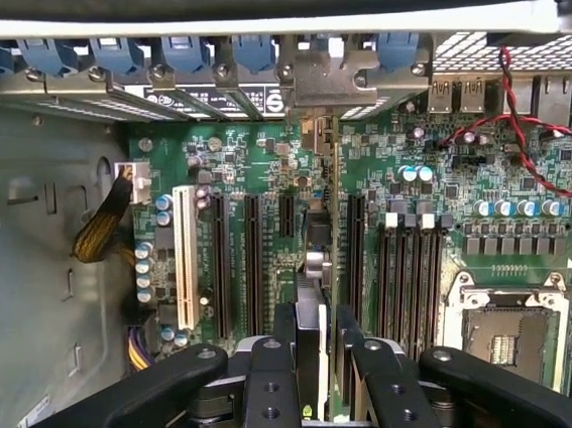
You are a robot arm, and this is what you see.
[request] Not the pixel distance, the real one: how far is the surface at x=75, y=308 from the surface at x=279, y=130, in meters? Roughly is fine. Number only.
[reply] 0.15
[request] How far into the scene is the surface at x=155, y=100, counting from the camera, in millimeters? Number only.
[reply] 156
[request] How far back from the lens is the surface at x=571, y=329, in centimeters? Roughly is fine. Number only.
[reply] 25
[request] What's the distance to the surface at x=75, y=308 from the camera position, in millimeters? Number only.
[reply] 195
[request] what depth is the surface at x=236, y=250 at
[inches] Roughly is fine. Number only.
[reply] 10
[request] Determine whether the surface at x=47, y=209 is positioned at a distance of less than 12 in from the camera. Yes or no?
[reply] yes
